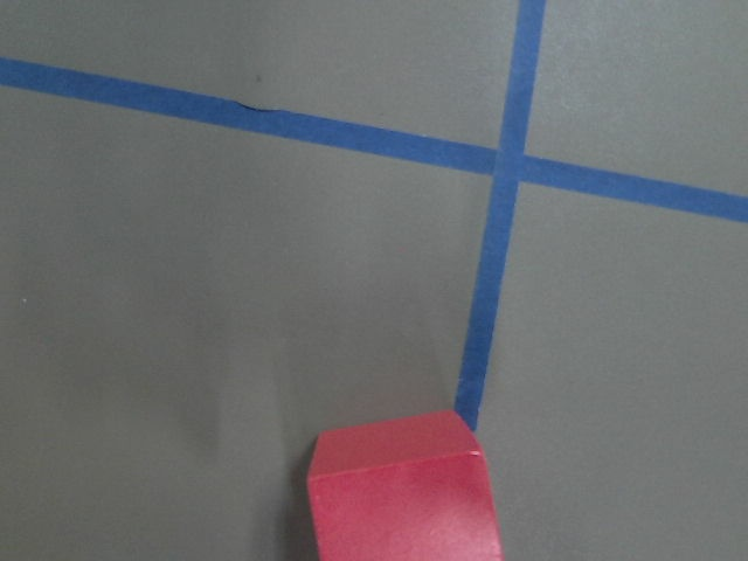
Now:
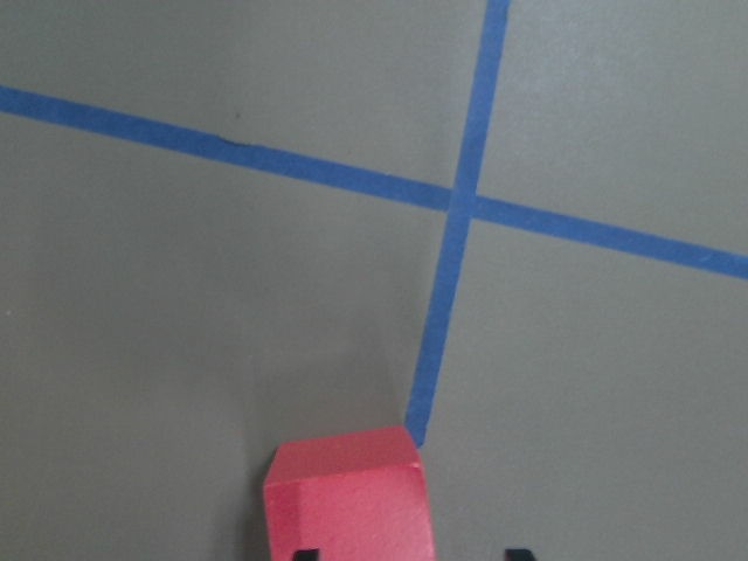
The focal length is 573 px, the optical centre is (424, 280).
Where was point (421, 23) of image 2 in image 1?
out of view
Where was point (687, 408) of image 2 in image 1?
out of view
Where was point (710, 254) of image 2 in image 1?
out of view
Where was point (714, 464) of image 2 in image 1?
out of view
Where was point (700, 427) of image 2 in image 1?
out of view
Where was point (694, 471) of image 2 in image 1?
out of view
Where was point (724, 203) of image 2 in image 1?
out of view
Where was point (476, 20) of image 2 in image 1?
out of view
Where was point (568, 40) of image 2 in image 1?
out of view
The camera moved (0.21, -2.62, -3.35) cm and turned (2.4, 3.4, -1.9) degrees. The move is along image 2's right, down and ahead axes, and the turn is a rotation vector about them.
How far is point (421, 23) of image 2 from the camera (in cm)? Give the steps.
Match in image 1: out of view, so can't triangulate
Depth ≈ 25.6 cm
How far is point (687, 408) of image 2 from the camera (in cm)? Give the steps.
Match in image 1: out of view, so can't triangulate
Depth ≈ 26.1 cm
